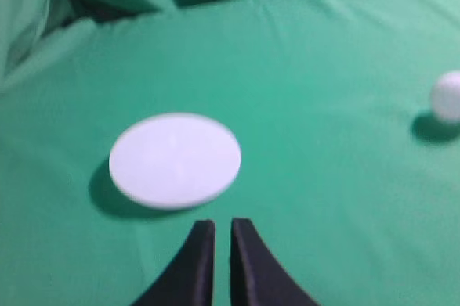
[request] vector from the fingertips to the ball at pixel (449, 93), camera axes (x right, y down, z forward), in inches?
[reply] (7.7, -3.0, 8.3)
